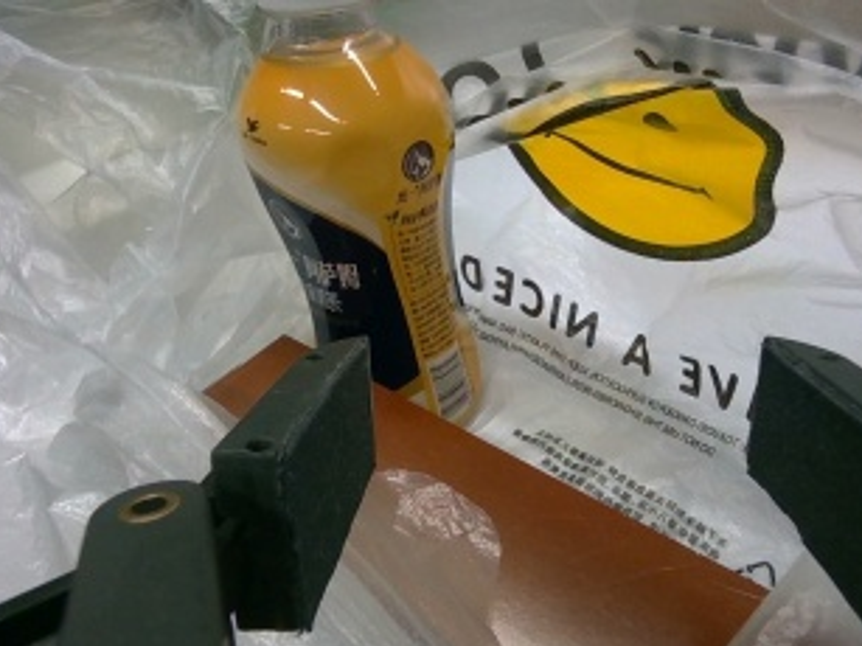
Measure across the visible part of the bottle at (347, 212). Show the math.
Real span ≈ 4.9 cm
Opposite edges: (273, 221), (446, 202)
Span in pixels = √((446 − 273)² + (221 − 202)²) = 174 px
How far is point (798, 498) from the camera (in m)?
0.090
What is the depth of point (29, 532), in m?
0.206
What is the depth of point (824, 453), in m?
0.084
